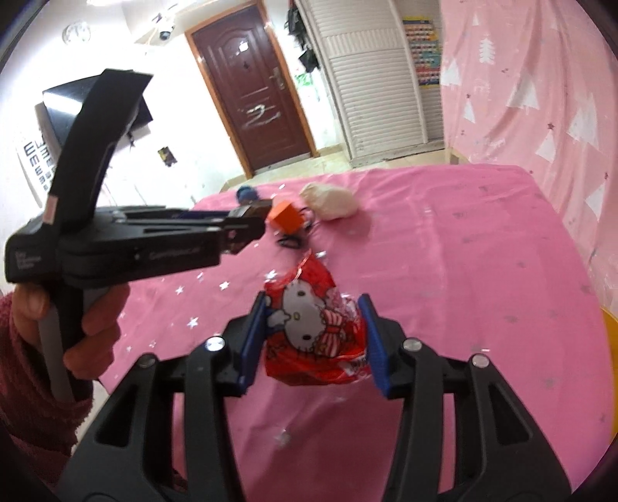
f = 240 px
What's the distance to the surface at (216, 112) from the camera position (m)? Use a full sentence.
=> The camera sees the surface at (216, 112) at a depth of 2.236 m.
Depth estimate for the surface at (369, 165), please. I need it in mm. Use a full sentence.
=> Relative to the camera, the surface at (369, 165) sits at a depth of 2043 mm.
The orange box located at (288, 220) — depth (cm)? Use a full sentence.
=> The camera sees the orange box located at (288, 220) at a depth of 21.9 cm.
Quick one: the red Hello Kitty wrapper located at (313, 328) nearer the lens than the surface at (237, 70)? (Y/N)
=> Y
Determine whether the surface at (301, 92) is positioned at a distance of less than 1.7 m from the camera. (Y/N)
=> N
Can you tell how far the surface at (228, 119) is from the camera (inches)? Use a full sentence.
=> Measured from the camera, the surface at (228, 119) is 91.6 in away.
